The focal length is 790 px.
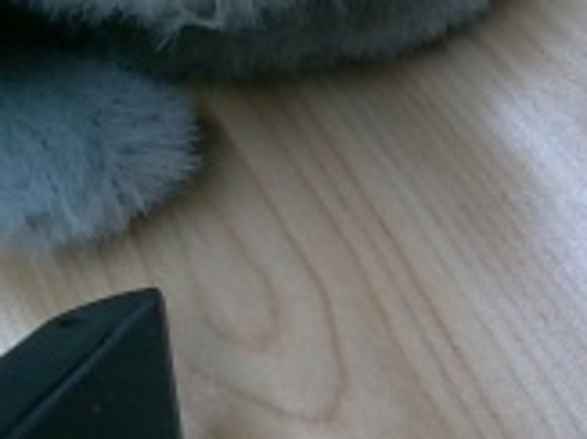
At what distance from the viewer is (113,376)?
2.96 inches

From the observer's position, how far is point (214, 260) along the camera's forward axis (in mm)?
114

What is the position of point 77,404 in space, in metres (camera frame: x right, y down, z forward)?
(-0.018, 0.016, 0.070)

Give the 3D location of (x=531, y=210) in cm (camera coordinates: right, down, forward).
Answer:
(3.4, -0.1, 10.8)

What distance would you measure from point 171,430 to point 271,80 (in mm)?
62

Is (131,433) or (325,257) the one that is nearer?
(131,433)

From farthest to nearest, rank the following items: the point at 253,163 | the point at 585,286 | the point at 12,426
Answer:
the point at 253,163, the point at 585,286, the point at 12,426

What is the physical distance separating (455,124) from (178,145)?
41 mm

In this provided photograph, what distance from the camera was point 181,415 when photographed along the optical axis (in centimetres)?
10.4

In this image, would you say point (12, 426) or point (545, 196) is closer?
point (12, 426)

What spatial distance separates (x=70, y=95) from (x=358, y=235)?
0.146 feet

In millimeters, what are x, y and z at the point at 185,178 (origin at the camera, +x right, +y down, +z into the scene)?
(-15, -6, 122)

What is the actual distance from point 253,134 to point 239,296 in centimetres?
2.7

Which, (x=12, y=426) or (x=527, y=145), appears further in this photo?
(x=527, y=145)

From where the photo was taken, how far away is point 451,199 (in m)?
0.112

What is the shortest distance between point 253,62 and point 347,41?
15 mm

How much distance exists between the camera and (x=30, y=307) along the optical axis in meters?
0.116

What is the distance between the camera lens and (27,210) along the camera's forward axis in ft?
0.380

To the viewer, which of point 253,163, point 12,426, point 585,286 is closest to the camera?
point 12,426

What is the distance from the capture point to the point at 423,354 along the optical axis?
0.331 ft

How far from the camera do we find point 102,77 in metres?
0.121

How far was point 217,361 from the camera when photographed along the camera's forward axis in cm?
10.6
